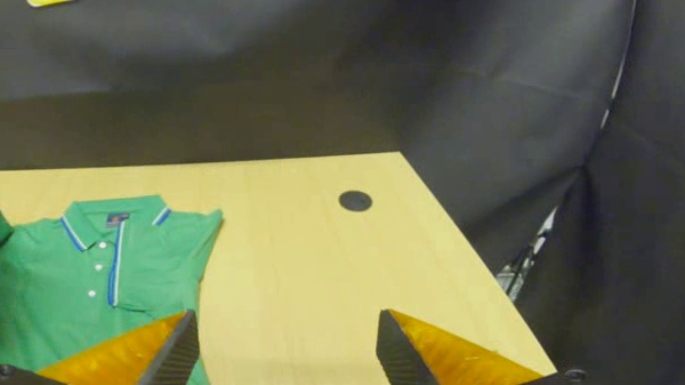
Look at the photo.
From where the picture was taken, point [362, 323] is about 39.2 cm away.
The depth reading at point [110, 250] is 41.7 cm.
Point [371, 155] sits 71.7 cm from the camera.
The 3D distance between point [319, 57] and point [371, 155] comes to 26.5 cm.
